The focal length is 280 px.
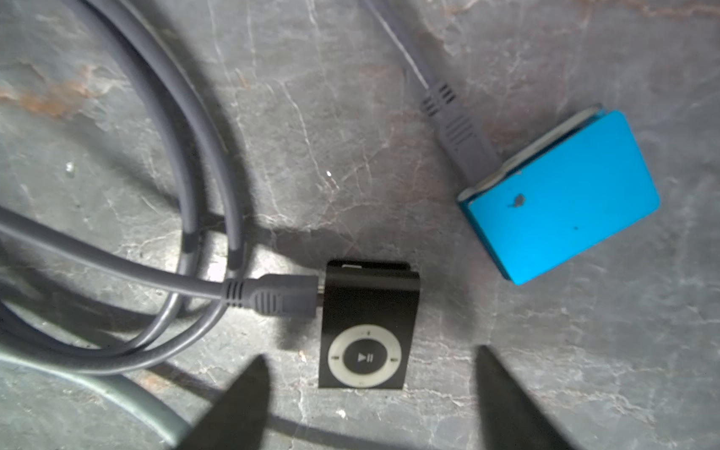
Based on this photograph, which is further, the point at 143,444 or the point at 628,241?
the point at 143,444

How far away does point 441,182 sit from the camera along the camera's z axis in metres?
0.082

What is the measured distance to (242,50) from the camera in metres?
0.074

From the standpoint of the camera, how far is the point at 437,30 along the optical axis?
69 millimetres

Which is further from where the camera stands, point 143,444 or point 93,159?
point 143,444

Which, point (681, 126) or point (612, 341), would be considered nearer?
point (681, 126)

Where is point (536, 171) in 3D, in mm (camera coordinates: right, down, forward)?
(43, -12, 68)

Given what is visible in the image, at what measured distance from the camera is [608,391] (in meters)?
0.103

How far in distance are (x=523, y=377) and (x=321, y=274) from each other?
82 millimetres

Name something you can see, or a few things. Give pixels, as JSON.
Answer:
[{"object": "grey cable plug", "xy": [273, 296]}]

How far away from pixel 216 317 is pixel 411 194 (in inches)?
2.88

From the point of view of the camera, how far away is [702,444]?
0.356ft

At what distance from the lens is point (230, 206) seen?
87mm

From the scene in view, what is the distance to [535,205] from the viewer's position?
7.0 cm

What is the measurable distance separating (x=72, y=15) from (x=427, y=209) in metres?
0.107

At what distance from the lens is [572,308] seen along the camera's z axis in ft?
0.305

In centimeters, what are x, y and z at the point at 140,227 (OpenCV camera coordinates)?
(-7.1, 0.1, 9.4)
